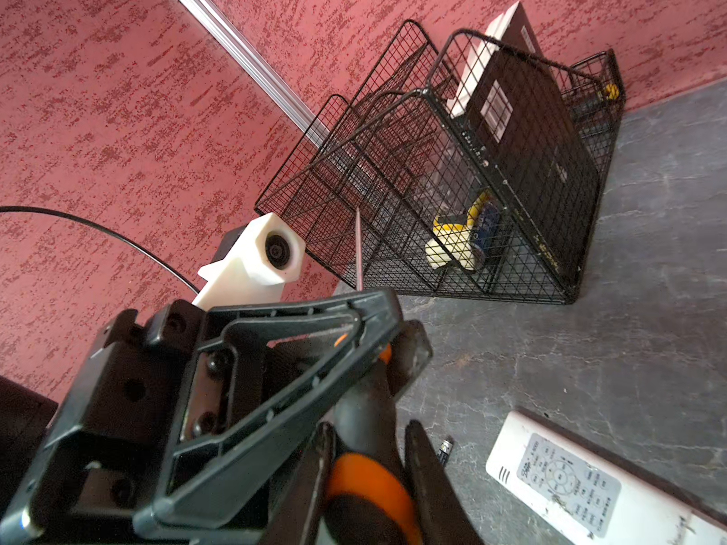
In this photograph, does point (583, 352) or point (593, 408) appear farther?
point (583, 352)

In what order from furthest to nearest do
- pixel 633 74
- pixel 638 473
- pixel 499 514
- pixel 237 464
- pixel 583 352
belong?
pixel 633 74, pixel 583 352, pixel 499 514, pixel 638 473, pixel 237 464

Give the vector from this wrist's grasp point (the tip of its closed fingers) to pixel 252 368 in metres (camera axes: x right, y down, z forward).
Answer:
(-0.040, -0.015, 0.020)

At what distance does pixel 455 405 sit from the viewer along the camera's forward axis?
33.6 cm

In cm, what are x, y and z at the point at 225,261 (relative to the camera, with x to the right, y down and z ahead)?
(-7.5, -0.6, 16.7)

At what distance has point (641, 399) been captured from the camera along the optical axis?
0.756 ft

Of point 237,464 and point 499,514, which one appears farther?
point 499,514

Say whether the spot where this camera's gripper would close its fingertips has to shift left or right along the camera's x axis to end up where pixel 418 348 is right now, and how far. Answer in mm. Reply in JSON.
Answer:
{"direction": "right", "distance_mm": 20}

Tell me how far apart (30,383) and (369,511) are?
0.67 meters

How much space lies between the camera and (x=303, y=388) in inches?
3.64

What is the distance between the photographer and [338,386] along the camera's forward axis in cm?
9.0

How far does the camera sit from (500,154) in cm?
23.9

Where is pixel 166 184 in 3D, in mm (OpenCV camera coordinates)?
(-376, -158, 583)

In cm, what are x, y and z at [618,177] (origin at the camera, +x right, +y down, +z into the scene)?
(29.0, -10.2, 34.6)

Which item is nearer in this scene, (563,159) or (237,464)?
(237,464)

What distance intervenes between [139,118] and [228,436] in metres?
0.68

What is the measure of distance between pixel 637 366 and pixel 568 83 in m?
0.37

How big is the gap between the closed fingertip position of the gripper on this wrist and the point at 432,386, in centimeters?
29.8

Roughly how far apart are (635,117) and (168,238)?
2.453 feet

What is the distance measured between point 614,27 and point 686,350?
0.35 m

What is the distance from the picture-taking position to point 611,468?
0.21 metres

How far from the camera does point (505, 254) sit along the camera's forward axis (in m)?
0.40

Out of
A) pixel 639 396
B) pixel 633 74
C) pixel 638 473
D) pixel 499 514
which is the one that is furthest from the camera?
pixel 633 74

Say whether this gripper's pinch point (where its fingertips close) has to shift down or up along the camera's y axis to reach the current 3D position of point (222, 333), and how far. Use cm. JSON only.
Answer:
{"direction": "up", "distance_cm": 2.7}

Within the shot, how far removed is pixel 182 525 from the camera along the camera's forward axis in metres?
0.09

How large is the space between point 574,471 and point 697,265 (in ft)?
0.62

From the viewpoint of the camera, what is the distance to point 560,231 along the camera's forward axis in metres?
0.29
